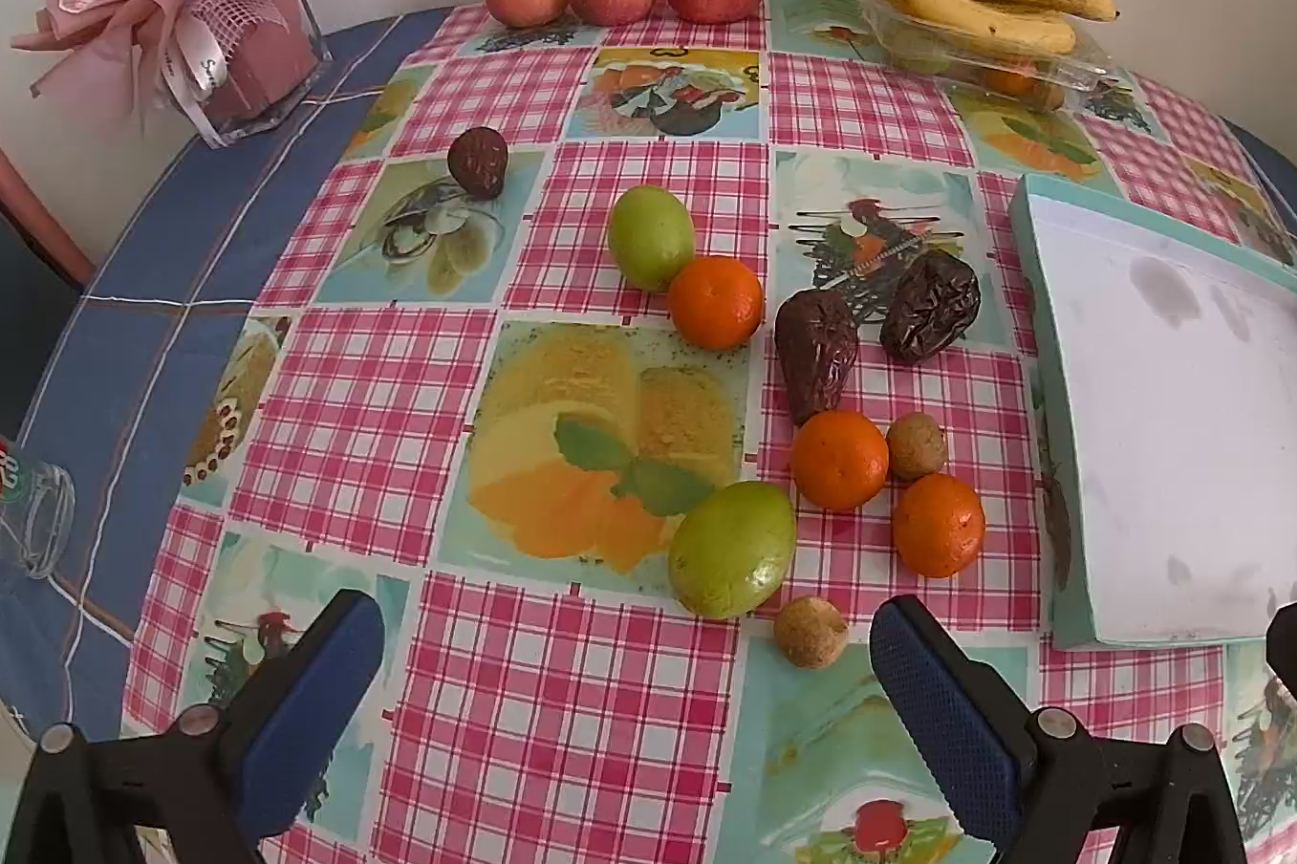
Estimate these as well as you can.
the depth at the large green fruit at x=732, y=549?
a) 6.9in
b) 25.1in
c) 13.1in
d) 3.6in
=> a
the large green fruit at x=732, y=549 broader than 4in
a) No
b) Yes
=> a
